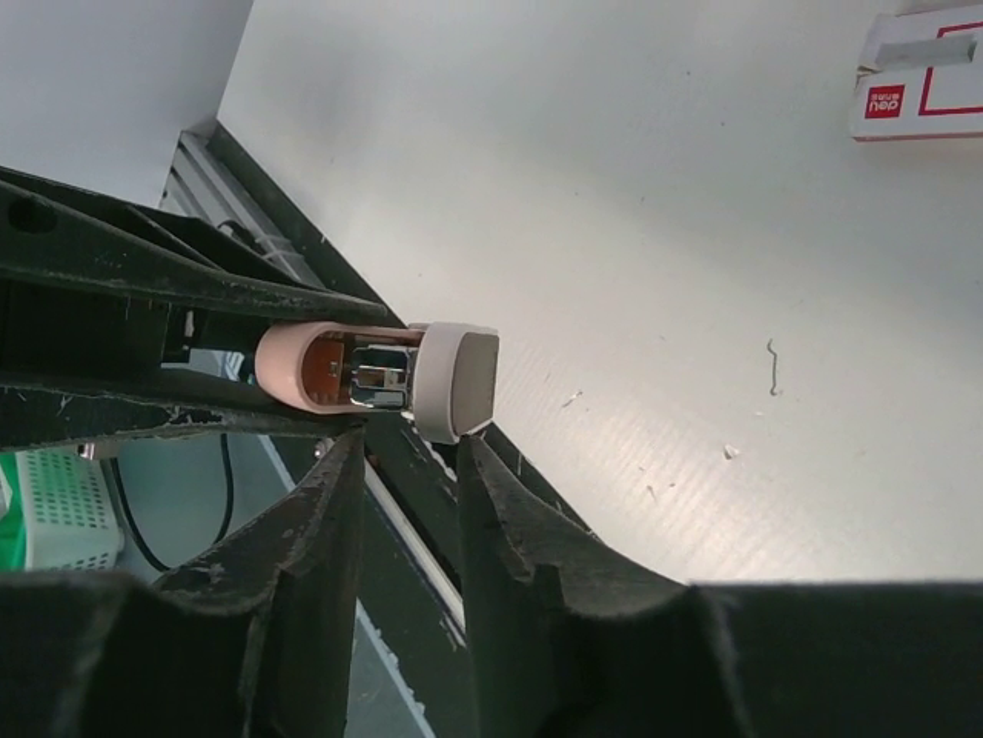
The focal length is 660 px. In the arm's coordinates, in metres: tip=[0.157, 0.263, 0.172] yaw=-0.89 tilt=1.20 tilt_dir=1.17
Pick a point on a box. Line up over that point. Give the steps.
Box: at (960, 68)
Spot straight below the gripper: (741, 435)
Gap right in the picture: about 0.076 m
Gap up in the picture: about 0.112 m
Picture right, in the arm's axes = (cos(yaw), sin(yaw)) = (cos(-0.89), sin(-0.89)) = (0.629, -0.777)
Picture up, in the arm's axes = (-sin(yaw), cos(yaw)) = (0.777, 0.629)
Move = gap right * picture right + gap up * picture up = 0.076 * (0.629, -0.777) + 0.112 * (0.777, 0.629) = (0.135, 0.011) m
Target = tip + move = (0.157, 0.263) + (0.135, 0.011) = (0.292, 0.274) m
Distance to move = sqrt(0.135^2 + 0.011^2) = 0.135 m
Lined up before moving (within 0.02 m)? 0.135 >= 0.02, so no
